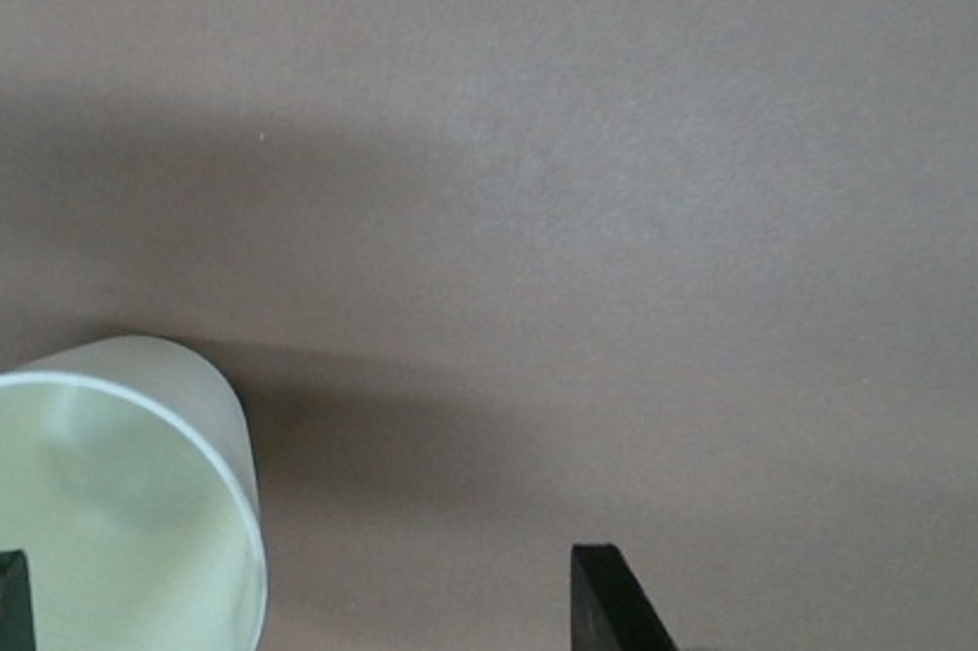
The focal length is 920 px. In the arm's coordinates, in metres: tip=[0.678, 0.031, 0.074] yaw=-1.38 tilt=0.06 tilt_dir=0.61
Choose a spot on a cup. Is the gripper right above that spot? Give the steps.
Cup: at (100, 462)
Going straight down, the gripper lands at: (324, 440)
Gap right in the image ≈ -0.059 m
Gap up in the image ≈ -0.006 m
Image right, in the arm's axes = (cos(yaw), sin(yaw)) = (cos(-1.38), sin(-1.38)) = (0.190, -0.982)
Image up, in the arm's axes = (-sin(yaw), cos(yaw)) = (0.982, 0.190)
Move = gap right × image right + gap up × image up = -0.059 × (0.190, -0.982) + (-0.006) × (0.982, 0.190) = (-0.017, 0.057) m
Target = tip + move = (0.678, 0.031) + (-0.017, 0.057) = (0.661, 0.088) m
Distance to move = √((-0.017)² + 0.057²) = 0.059 m
Lined up (within 0.02 m)? 0.059 ≥ 0.02, so no
